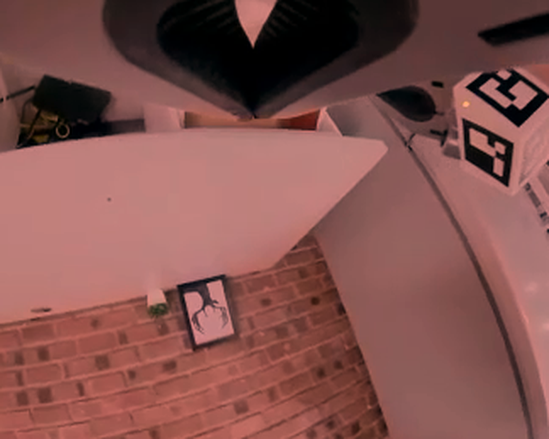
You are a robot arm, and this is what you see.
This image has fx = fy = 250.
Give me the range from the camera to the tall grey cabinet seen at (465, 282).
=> 18.5 inches.
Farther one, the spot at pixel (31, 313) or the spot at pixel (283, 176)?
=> The spot at pixel (31, 313).
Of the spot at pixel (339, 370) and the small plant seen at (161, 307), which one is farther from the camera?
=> The spot at pixel (339, 370).
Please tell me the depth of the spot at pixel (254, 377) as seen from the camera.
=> 27.6 inches.
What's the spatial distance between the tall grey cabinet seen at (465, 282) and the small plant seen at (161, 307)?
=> 29.5 inches.
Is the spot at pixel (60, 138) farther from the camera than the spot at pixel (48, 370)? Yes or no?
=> Yes.
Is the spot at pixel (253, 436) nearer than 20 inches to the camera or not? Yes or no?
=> No.
